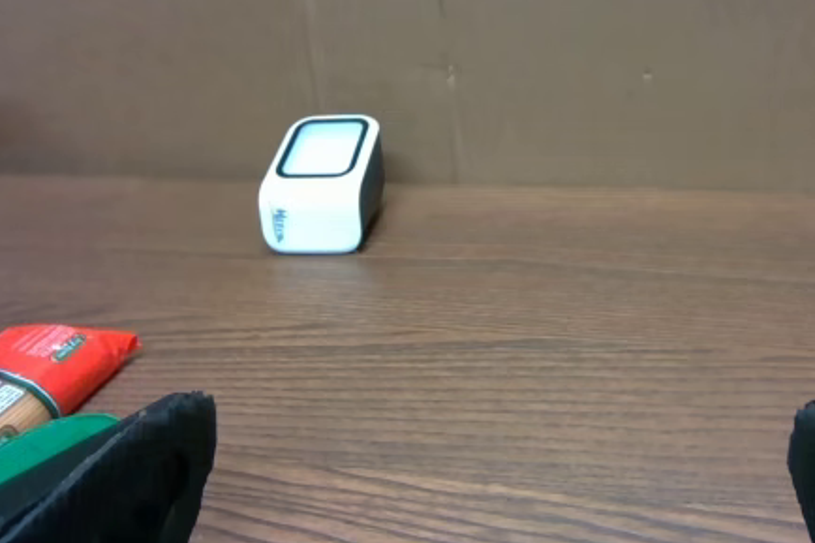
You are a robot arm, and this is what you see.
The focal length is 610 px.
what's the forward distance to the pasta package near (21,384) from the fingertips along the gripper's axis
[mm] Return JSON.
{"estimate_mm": 194}
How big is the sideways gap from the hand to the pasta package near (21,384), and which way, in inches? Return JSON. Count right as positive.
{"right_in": -10.7}
